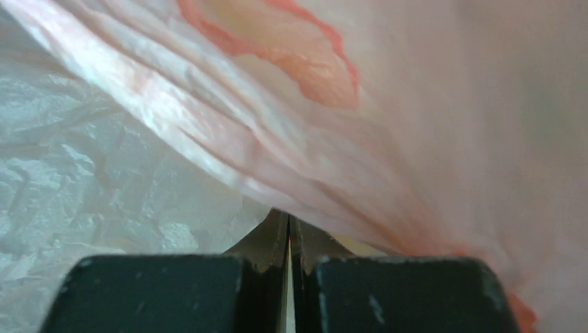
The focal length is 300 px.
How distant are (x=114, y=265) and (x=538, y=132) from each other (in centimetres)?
18.7

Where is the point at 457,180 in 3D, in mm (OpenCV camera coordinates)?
(83, 6, 149)

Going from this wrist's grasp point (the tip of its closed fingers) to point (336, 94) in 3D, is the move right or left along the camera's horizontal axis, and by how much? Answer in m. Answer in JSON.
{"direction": "right", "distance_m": 0.024}

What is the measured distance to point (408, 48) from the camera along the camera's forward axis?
0.512 feet

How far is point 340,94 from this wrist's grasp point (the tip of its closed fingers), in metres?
0.062

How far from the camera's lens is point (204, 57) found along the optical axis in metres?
0.152

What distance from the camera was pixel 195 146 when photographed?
0.151 meters

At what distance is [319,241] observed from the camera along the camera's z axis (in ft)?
0.288

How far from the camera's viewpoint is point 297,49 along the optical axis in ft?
0.528

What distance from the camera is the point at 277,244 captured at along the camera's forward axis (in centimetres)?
8.6

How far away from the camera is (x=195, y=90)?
15.2cm

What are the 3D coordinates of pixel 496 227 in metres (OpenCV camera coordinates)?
(0.100, 0.029, 0.145)

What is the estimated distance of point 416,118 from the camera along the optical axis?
0.503 feet

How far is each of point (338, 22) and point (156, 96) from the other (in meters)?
0.101

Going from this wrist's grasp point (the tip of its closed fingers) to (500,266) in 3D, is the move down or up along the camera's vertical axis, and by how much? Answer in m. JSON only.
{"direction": "down", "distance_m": 0.029}

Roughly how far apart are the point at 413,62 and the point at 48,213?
196 mm

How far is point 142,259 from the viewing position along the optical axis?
34 millimetres

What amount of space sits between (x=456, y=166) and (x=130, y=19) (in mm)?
185

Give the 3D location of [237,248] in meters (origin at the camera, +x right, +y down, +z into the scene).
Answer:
(-0.015, 0.022, 0.083)

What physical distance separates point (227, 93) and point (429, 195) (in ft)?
0.371

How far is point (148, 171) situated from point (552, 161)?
0.662 feet

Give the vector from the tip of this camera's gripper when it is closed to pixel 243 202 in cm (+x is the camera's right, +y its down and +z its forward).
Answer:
(-2.4, 0.0, 0.2)
